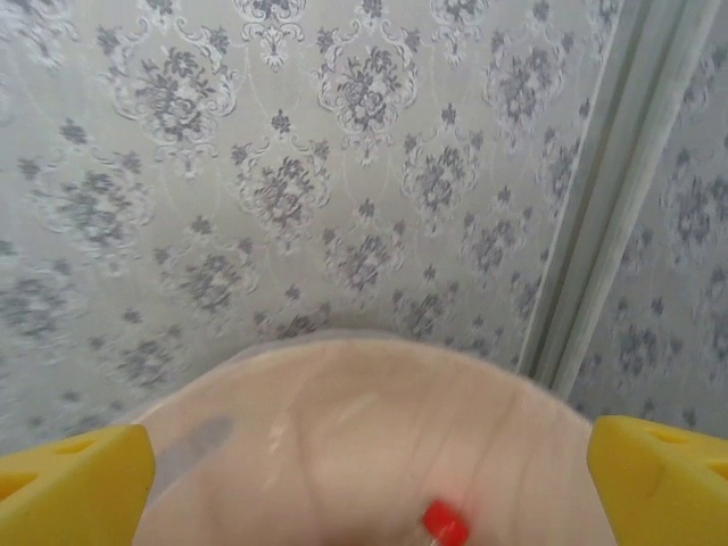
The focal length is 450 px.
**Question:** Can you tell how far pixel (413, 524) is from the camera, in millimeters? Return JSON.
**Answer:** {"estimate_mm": 310}

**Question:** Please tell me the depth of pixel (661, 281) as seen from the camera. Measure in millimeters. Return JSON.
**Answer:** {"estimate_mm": 339}

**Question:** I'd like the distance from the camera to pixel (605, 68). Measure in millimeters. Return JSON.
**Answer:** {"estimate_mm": 324}

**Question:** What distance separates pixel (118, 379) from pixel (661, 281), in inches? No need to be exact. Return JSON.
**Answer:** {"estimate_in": 17}

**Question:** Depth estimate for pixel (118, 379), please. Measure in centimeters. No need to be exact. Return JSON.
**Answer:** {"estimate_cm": 34}

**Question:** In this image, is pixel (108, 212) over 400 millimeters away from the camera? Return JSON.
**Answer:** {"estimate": false}

